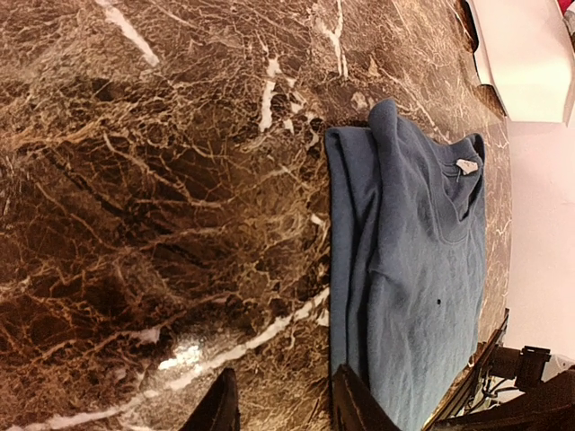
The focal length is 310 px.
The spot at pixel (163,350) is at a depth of 104 mm.
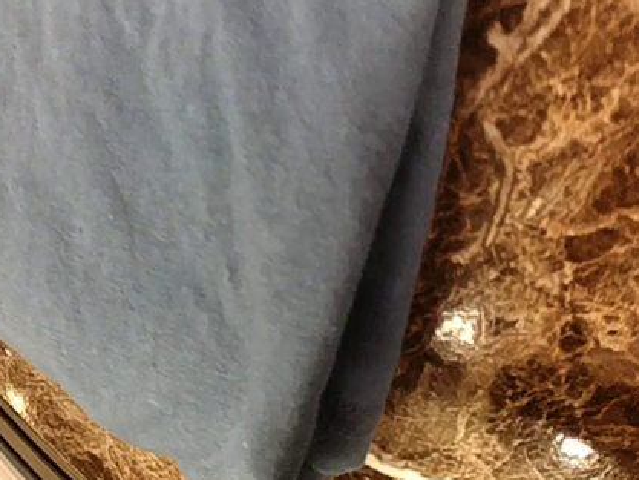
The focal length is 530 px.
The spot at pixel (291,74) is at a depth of 90 mm.
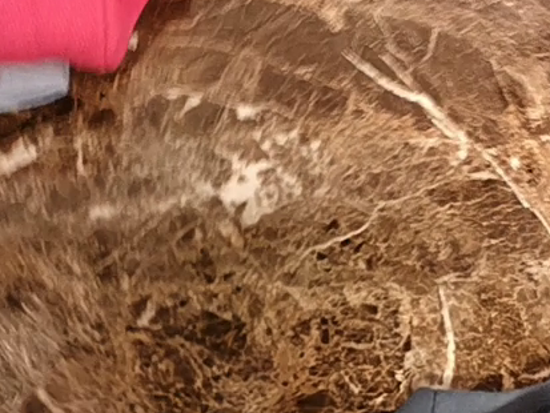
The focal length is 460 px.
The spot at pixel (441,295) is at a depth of 190 mm.
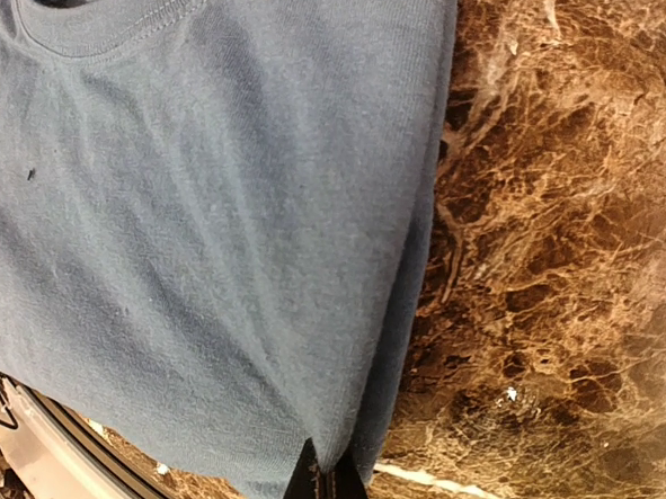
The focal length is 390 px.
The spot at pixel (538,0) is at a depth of 70 mm.
